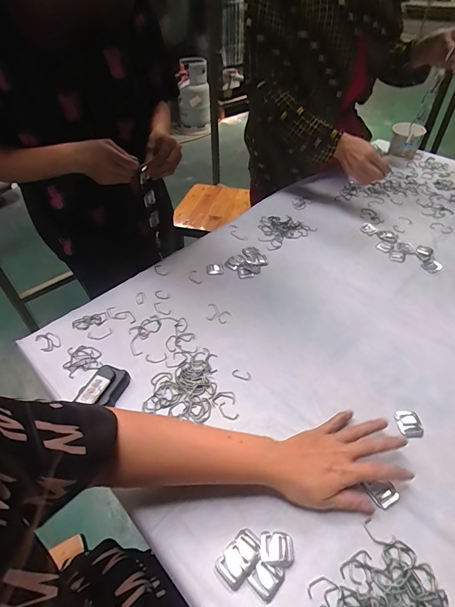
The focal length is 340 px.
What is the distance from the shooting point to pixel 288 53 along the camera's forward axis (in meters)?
0.779

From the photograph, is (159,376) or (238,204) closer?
(159,376)

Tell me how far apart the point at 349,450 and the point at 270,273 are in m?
0.380

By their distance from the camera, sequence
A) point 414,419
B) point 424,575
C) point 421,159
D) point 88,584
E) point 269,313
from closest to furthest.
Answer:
1. point 424,575
2. point 88,584
3. point 414,419
4. point 269,313
5. point 421,159

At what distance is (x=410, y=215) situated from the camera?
855 millimetres

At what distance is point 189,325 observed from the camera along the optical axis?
23.48 inches

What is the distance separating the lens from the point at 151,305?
635 mm

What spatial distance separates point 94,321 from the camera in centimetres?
60.5

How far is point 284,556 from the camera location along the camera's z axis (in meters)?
0.364

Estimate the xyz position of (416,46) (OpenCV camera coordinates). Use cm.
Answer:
(44.3, -60.3, 80.6)

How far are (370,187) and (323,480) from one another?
833 mm

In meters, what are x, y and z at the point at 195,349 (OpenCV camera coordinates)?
(-0.052, 0.075, 0.557)

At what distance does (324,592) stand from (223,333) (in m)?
0.356

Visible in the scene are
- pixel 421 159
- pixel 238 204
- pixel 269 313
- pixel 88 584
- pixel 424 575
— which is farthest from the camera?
pixel 238 204

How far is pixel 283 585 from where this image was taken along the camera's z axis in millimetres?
349

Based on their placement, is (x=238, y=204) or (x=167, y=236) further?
(x=238, y=204)

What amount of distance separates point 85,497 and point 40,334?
74.2 cm

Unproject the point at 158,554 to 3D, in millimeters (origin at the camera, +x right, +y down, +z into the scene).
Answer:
(-75, 273, 373)

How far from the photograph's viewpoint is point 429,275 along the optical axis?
2.250 feet

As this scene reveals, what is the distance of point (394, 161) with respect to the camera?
108.3 centimetres

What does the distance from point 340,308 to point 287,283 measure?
110 mm

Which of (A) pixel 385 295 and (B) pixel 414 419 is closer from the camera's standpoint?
(B) pixel 414 419

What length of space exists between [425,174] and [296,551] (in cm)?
105.8
